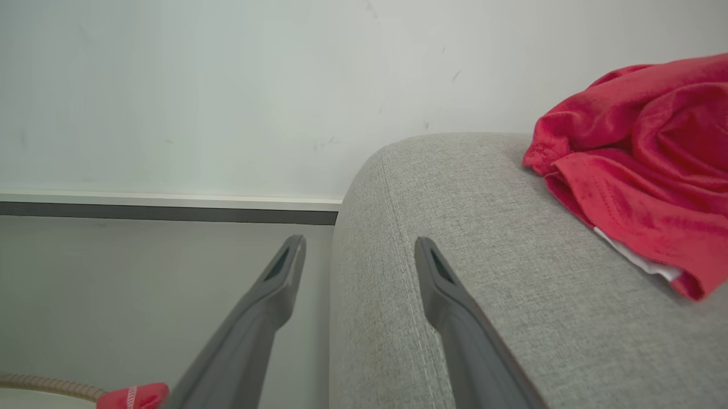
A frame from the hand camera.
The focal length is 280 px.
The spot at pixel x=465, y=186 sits 19.8 cm from the camera.
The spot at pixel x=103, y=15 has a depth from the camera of 37.4 cm.
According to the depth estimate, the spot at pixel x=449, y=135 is 28.2 cm from the camera.
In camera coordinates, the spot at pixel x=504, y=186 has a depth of 19.3 cm.
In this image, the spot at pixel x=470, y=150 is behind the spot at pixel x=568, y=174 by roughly 7.5 cm.
